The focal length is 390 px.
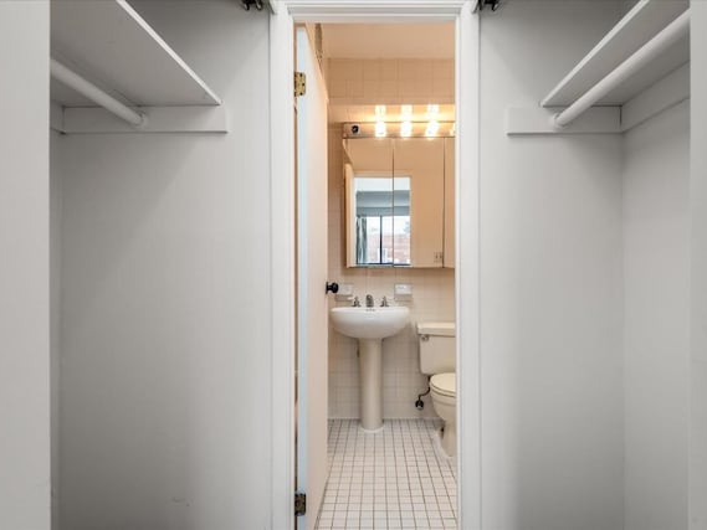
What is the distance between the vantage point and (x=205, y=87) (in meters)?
1.18

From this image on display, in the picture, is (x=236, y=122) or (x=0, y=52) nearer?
(x=0, y=52)

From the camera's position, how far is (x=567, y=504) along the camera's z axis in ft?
4.21

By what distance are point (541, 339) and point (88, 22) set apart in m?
1.47

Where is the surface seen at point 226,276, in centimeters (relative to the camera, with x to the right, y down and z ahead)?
(-42, 4, 132)

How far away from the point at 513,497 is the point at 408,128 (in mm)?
2098

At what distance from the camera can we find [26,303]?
476mm

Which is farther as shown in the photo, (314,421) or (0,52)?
(314,421)

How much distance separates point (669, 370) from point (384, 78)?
2.12 meters

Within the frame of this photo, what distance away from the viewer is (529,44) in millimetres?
1292

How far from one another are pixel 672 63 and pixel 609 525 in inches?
55.1

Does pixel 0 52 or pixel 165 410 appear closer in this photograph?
pixel 0 52

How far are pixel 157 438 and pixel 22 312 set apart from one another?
103 centimetres

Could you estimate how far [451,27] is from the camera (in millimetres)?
2127

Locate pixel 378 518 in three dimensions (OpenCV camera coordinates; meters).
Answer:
(0.10, 1.05, 1.63)

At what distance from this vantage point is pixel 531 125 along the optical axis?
1.28m

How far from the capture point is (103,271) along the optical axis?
1.33 metres

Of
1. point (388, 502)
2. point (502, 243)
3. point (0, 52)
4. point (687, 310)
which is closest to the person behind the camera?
point (0, 52)

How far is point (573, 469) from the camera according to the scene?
128cm

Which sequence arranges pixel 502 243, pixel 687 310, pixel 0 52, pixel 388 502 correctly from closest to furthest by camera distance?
pixel 0 52 → pixel 687 310 → pixel 502 243 → pixel 388 502

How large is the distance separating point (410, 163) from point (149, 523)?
87.9 inches

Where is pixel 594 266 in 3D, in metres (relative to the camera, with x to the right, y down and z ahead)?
(0.80, 0.00, 1.29)

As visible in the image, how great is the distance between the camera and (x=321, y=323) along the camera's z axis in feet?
5.48
